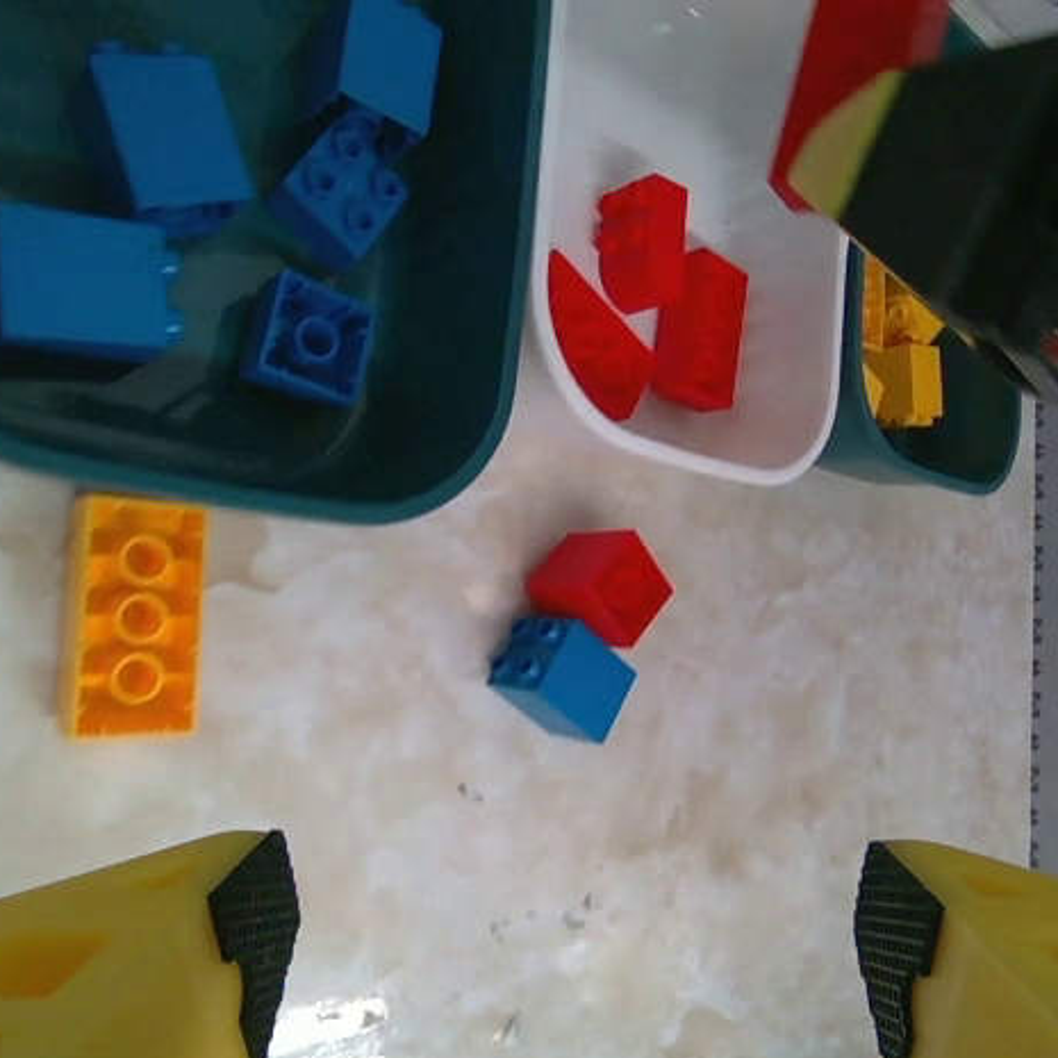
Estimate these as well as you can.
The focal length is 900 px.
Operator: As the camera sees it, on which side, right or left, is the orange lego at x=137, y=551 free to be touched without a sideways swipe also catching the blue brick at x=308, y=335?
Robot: left
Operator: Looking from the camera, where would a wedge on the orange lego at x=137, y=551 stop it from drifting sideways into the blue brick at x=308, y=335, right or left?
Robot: right
